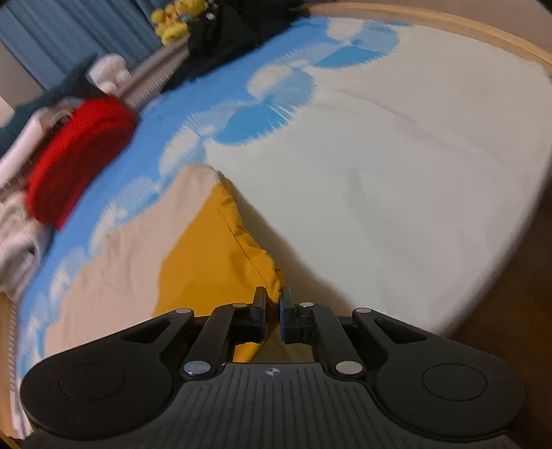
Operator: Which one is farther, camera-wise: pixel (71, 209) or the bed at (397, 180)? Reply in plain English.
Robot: When pixel (71, 209) and the bed at (397, 180) are compared by camera distance, the farther is pixel (71, 209).
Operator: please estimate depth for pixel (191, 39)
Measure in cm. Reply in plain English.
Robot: The distance from the camera to pixel (191, 39) comes out to 83.7 centimetres.
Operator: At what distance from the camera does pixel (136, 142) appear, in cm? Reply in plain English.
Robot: Seen from the camera, pixel (136, 142) lies at a depth of 76.1 centimetres.
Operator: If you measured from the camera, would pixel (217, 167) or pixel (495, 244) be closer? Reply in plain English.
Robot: Comparing how far pixel (217, 167) and pixel (495, 244) are from the camera, the nearer is pixel (495, 244).
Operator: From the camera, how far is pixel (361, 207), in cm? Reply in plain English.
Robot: The distance between the lens and pixel (361, 207) is 27.1 centimetres.
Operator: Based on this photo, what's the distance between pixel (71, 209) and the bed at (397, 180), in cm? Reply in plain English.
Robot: Pixel (71, 209) and the bed at (397, 180) are 108.4 centimetres apart.
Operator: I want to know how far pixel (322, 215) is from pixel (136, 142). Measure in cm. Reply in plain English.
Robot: The distance separating pixel (322, 215) and pixel (136, 142) is roughly 76.4 centimetres.
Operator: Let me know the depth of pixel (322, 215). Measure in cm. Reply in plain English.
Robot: Seen from the camera, pixel (322, 215) lies at a depth of 29.0 centimetres.
